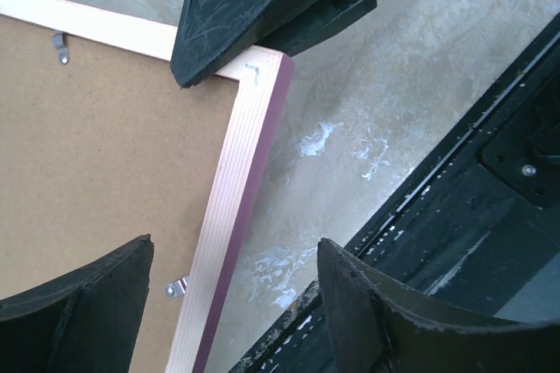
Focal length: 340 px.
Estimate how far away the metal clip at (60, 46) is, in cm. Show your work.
Actual size: about 1.9 cm
Opposite edges: (55, 30), (66, 64)
Size in pixels = sqrt((66 - 55)^2 + (64 - 30)^2) = 36 px
Depth = focal length * actual size / size in pixels = 340 * 1.9 / 36 = 17.9 cm
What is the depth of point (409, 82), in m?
0.281
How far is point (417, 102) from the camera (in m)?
0.281
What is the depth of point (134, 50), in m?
0.159
